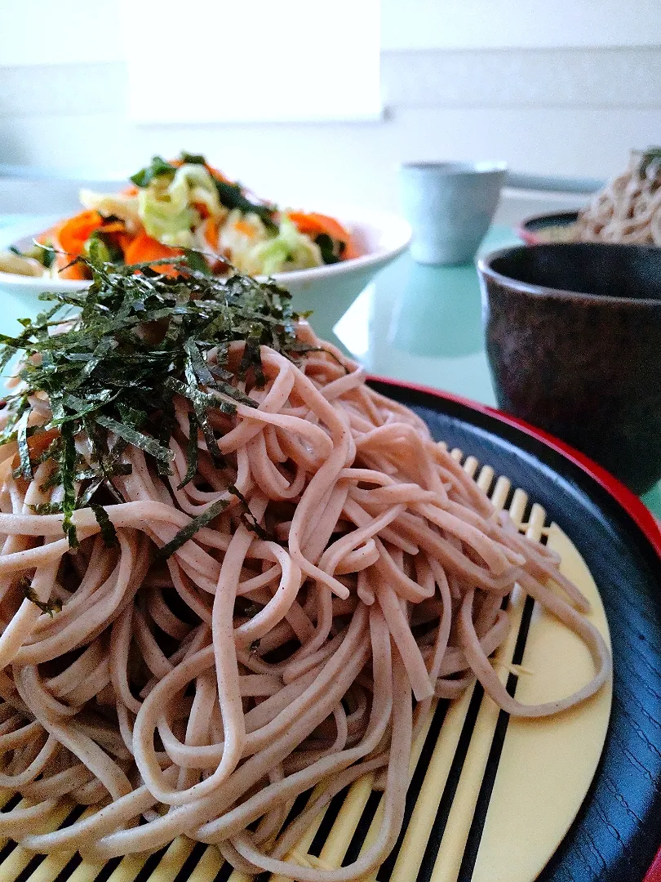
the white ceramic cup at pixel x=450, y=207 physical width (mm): 85
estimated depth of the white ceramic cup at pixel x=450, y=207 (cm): 63.7
